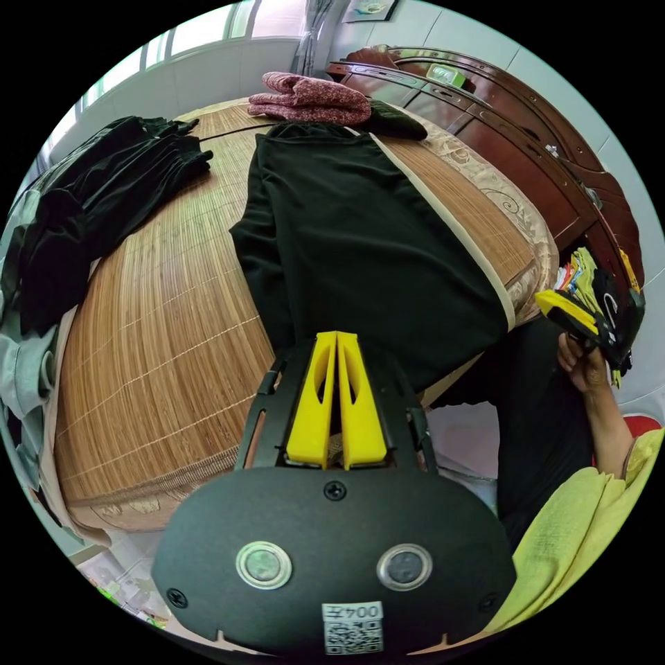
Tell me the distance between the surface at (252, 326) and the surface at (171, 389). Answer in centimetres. ~14.4 cm.
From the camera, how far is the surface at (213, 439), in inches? ~7.5 in.
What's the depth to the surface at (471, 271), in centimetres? ~30.5 cm.
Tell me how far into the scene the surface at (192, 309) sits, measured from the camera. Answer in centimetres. ~23.7 cm.
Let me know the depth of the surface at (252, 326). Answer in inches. ~9.5 in.
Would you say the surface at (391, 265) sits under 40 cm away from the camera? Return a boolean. True
